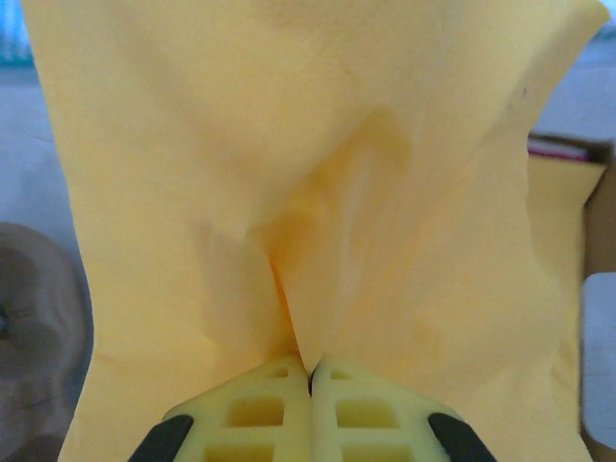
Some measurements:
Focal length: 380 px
camera depth of the spot at pixel x=37, y=385 (centimetres): 20
measured depth of the spot at pixel x=41, y=195 (centimetres): 27
the spot at pixel x=487, y=430 compared to the spot at pixel x=569, y=312, nearer: spot at pixel x=487, y=430
the spot at pixel x=551, y=142 depth estimate (centimetres): 18
the spot at pixel x=558, y=250 z-depth (centimetres): 19
the spot at pixel x=561, y=223 camera distance (centimetres): 19
